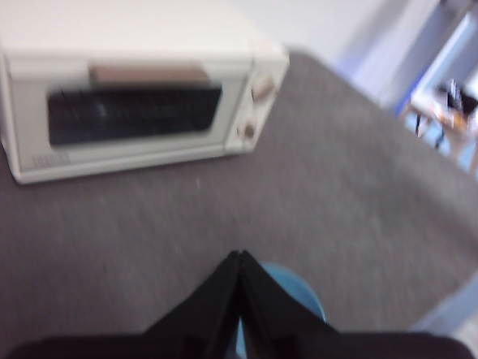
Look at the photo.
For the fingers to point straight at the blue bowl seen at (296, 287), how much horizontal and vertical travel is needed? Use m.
0.067 m right; 0.190 m down.
